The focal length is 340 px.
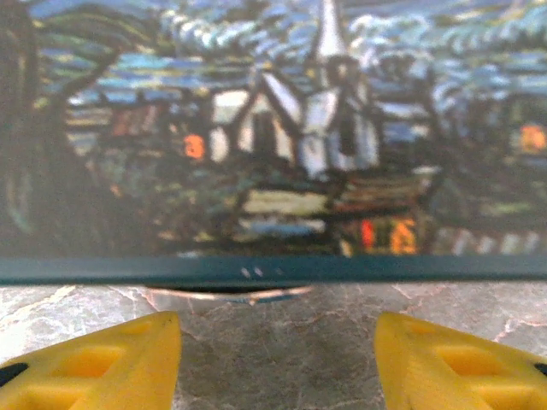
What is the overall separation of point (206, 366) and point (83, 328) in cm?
4.2

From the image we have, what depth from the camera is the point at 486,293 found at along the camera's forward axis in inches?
4.07

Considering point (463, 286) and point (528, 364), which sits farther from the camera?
point (463, 286)

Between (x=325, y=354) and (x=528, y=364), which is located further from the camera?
(x=325, y=354)

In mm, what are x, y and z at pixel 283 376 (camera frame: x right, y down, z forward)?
(2, 54, 103)

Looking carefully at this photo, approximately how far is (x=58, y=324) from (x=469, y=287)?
13.3cm

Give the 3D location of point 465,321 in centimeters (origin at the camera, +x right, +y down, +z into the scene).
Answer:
(5.8, 3.7, 10.2)

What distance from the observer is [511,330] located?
10.1cm

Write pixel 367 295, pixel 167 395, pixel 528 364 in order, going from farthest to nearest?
pixel 367 295 → pixel 167 395 → pixel 528 364

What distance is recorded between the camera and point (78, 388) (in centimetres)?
5.8

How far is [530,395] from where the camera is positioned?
0.057 metres

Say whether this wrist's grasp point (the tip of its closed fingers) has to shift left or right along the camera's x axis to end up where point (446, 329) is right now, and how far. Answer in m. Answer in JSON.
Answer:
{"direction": "right", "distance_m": 0.040}

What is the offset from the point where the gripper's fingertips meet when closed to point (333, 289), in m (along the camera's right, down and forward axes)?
(0.018, -0.008, 0.013)

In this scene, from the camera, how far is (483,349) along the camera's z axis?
0.069 meters

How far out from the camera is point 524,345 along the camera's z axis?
0.101 meters

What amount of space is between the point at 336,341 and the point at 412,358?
0.121ft

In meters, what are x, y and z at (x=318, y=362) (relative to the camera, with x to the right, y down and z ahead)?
(0.013, 0.050, 0.103)

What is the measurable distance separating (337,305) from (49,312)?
9.4 cm

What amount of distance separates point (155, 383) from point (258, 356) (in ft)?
0.118

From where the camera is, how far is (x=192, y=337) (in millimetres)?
106

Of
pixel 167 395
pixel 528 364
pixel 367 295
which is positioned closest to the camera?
pixel 528 364

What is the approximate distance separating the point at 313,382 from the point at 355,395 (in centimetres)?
1.3

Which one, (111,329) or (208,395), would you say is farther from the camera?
(208,395)

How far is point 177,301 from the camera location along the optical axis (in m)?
0.108

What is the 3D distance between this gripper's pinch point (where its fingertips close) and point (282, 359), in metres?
0.017

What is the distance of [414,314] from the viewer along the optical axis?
0.340 feet
